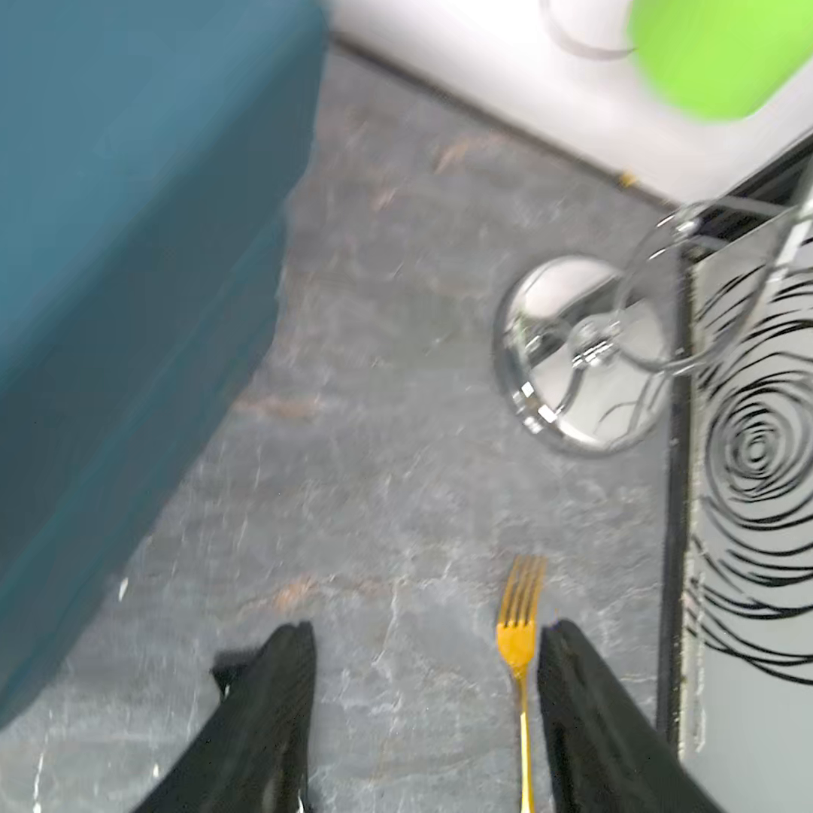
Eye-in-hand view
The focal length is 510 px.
The gold fork at column 520, row 614 is located 26 centimetres from the end effector's fingertips.
